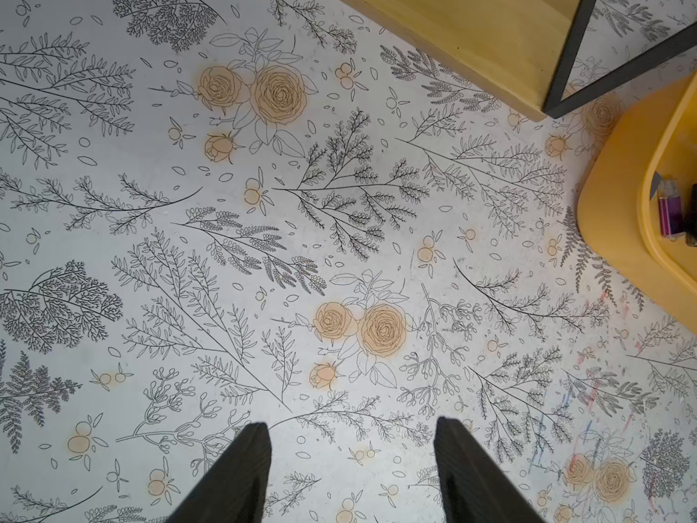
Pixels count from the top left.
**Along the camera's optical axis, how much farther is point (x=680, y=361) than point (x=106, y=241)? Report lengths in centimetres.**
9.8cm

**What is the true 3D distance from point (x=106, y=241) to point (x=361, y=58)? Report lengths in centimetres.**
21.3cm

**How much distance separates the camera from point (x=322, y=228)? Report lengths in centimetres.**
22.6cm

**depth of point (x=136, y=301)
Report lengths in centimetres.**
20.4cm

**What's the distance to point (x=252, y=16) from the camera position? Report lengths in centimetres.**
20.9cm

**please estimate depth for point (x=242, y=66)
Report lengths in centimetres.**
20.9cm

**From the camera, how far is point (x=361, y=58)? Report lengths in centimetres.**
22.5cm

